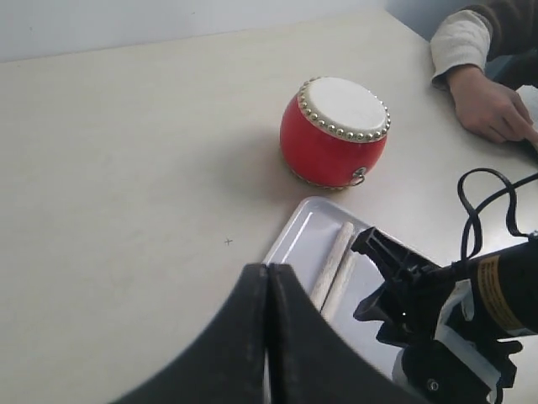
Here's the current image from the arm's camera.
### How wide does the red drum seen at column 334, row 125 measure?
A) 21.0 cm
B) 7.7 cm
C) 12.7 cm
C

